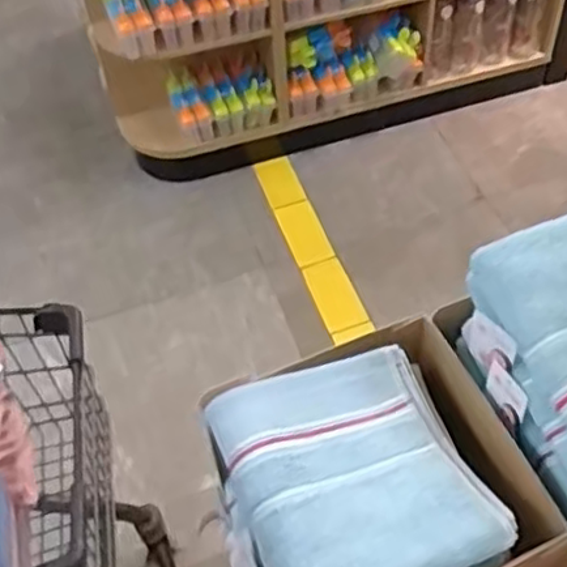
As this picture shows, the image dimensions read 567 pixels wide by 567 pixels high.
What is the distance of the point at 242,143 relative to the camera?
2.168 m

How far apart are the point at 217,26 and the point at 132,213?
0.556 meters

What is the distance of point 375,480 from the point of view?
57.1 cm

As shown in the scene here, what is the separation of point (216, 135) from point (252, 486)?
161.7cm

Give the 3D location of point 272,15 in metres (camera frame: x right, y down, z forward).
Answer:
(-0.027, -0.665, 1.876)

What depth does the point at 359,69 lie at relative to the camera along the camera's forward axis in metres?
2.117

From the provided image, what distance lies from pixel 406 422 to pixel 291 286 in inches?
54.76

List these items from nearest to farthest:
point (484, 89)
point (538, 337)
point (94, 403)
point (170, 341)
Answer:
point (538, 337) → point (94, 403) → point (170, 341) → point (484, 89)

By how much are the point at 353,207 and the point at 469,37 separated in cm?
61.6

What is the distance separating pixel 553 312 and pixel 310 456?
0.670 ft

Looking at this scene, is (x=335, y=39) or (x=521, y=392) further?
(x=335, y=39)

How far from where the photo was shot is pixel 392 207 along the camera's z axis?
2075mm

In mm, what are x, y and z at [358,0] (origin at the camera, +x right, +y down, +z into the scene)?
(190, -716, 1897)

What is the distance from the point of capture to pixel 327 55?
205.4 centimetres

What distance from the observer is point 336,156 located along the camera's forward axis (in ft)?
7.478

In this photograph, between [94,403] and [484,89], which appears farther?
[484,89]

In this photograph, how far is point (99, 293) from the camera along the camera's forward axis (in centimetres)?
197.1

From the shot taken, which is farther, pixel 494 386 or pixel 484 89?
pixel 484 89

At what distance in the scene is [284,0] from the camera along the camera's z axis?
185.0 centimetres

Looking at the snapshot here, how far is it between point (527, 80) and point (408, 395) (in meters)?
2.019

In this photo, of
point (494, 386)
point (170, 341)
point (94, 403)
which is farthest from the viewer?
point (170, 341)

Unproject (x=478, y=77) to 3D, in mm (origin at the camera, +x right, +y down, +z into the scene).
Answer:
(604, -636, 2315)

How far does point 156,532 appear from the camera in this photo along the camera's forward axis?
1456mm
